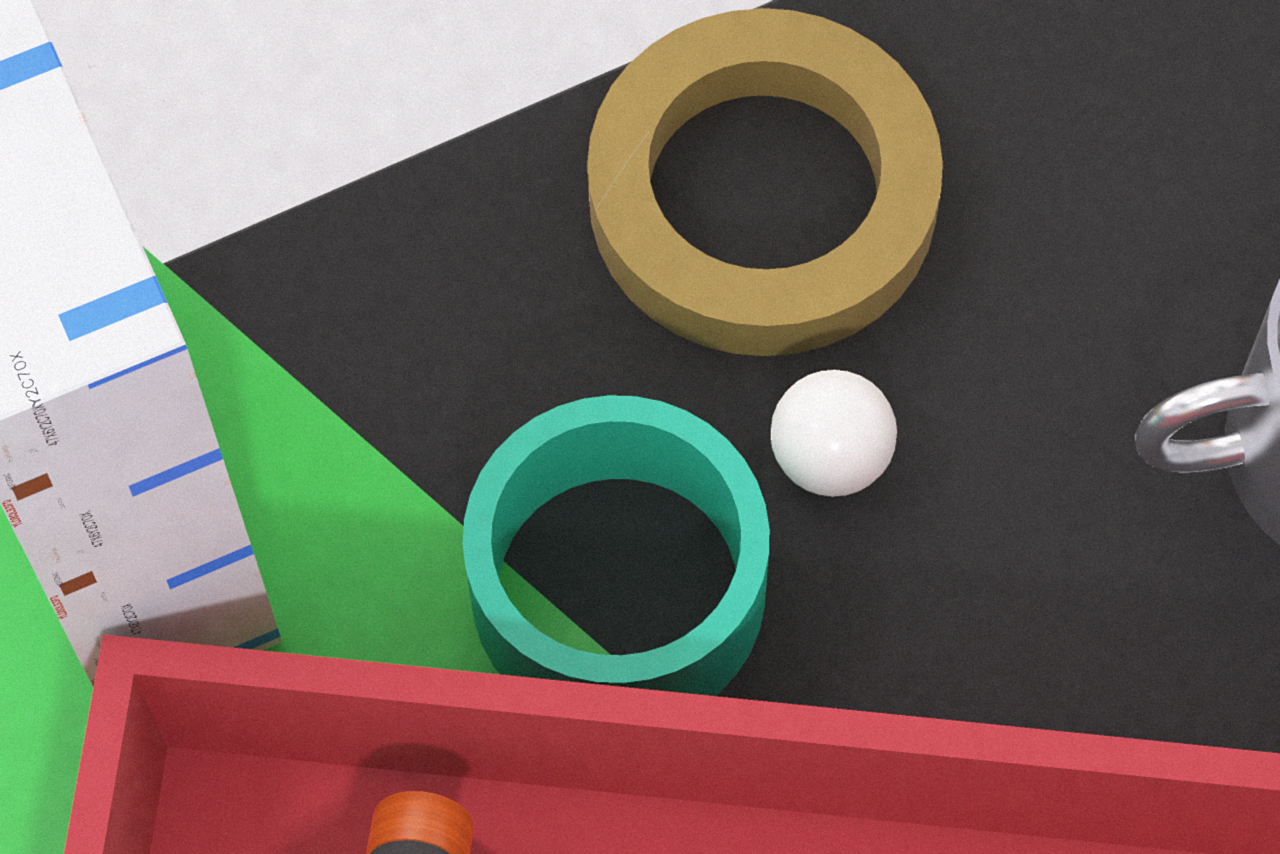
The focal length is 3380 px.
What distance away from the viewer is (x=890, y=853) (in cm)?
103.3

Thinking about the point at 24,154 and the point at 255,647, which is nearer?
the point at 24,154

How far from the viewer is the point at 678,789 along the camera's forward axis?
103.0cm

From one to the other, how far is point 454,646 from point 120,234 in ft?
0.807

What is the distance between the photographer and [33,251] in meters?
0.858

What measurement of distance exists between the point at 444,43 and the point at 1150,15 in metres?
0.777

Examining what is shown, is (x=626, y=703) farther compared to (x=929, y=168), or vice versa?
(x=929, y=168)

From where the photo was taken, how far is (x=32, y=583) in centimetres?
107.2

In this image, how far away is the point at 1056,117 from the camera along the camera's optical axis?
1133 millimetres

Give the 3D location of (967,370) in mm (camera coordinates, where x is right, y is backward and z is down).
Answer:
(106, -1098, -18)

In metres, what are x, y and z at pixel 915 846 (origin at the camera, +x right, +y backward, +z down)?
(0.084, -1.034, 0.128)

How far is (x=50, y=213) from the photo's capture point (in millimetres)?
863

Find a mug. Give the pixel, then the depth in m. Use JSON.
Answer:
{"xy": [1243, 427], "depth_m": 1.055}

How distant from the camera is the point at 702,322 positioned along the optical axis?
108.5 centimetres

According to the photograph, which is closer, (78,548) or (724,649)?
(78,548)

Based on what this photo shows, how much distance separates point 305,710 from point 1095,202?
0.321 meters

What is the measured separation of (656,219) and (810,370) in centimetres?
7.0

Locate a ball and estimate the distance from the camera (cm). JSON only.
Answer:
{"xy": [833, 433], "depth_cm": 104.8}

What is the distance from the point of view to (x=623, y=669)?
39.72 inches
